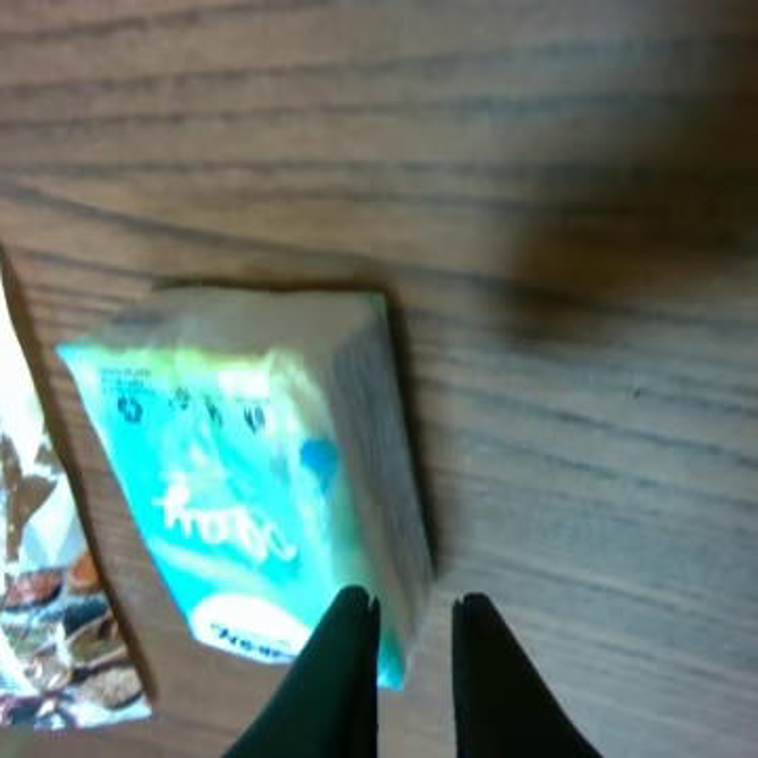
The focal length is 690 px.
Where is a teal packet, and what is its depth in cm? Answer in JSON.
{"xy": [234, 380], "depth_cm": 10.1}
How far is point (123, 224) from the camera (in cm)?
12.7
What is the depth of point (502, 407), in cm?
12.1
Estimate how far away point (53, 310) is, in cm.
14.5
